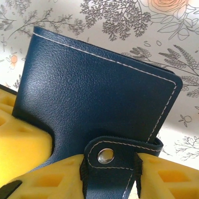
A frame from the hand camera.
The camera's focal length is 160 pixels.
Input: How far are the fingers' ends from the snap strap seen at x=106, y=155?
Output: approx. 1.0cm
